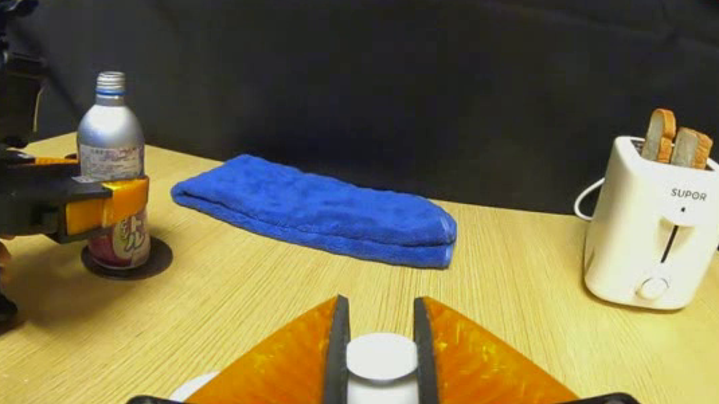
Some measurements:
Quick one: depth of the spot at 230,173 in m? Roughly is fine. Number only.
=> 0.63
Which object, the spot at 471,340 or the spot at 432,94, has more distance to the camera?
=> spot at 432,94
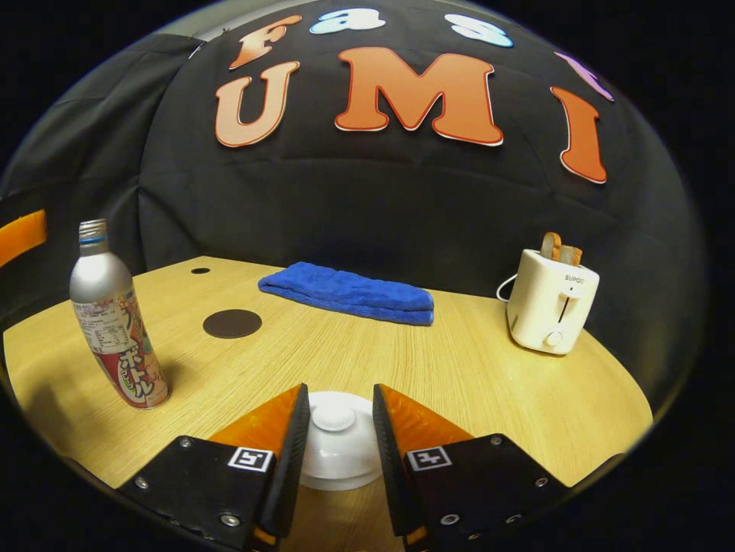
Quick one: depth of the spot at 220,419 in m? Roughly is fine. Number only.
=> 0.17
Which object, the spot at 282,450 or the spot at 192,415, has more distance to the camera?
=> spot at 192,415
